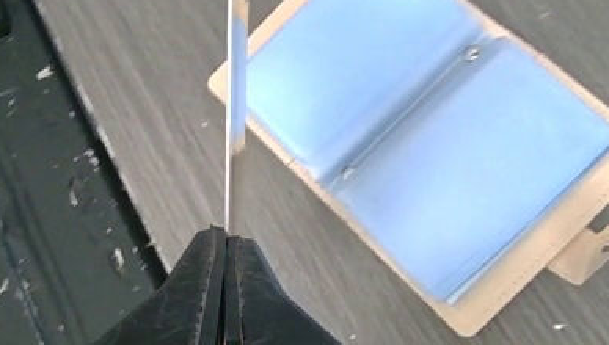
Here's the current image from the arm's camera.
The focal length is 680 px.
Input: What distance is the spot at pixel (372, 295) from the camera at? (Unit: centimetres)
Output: 28.2 centimetres
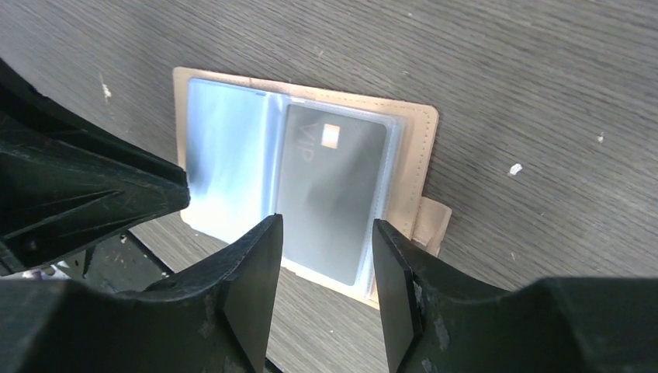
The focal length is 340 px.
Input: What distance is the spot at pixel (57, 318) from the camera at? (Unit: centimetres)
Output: 3.3 centimetres
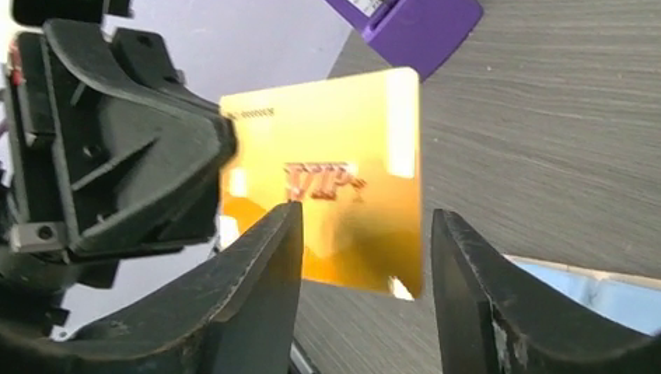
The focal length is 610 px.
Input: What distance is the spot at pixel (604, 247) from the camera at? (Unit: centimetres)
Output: 32.9 centimetres
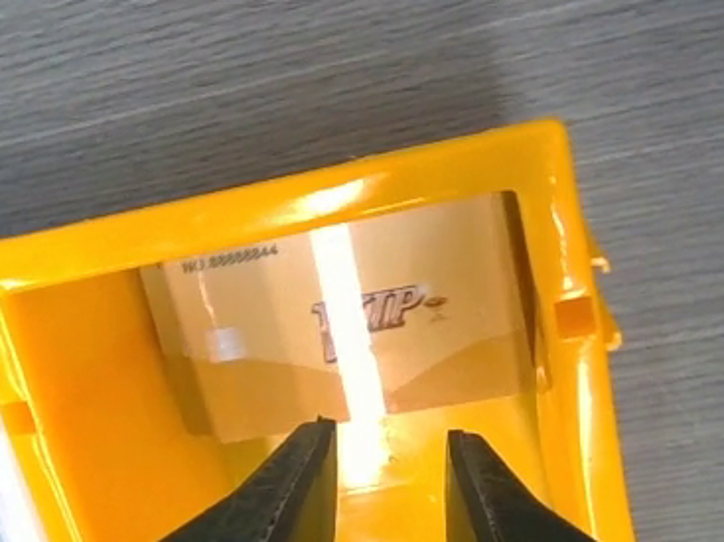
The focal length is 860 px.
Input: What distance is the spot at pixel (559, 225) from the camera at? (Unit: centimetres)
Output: 14.8 centimetres
